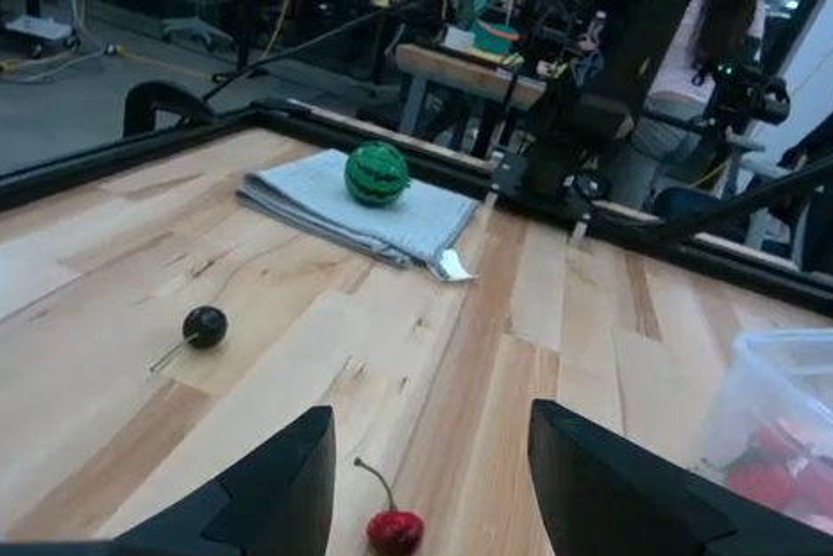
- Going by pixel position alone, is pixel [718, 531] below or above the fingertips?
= below
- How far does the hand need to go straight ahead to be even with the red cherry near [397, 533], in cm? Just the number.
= 10.0
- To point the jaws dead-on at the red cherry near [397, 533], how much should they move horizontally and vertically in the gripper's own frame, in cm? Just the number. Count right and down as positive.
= (-0.1, 10.7)
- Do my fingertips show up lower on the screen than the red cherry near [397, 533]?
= no
